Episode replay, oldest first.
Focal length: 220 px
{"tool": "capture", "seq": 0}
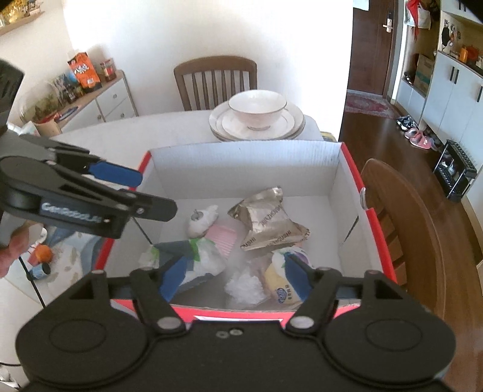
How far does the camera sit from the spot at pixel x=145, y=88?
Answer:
around 46 inches
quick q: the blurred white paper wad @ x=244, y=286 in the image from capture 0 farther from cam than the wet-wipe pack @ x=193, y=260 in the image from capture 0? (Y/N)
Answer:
Y
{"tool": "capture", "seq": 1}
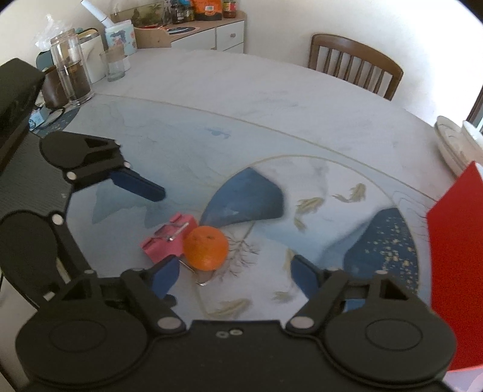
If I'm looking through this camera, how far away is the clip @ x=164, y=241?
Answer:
around 7 inches
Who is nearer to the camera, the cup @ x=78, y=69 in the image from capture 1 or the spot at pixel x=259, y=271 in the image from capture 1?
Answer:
the spot at pixel x=259, y=271 in the image from capture 1
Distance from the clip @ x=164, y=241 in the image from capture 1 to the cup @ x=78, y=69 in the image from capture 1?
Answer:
around 17 inches
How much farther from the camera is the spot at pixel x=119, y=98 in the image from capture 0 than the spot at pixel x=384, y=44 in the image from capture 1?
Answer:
17 inches
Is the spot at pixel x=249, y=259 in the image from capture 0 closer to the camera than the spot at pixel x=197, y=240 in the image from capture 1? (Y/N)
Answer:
N
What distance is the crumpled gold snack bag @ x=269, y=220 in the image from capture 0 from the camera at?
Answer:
around 11 inches
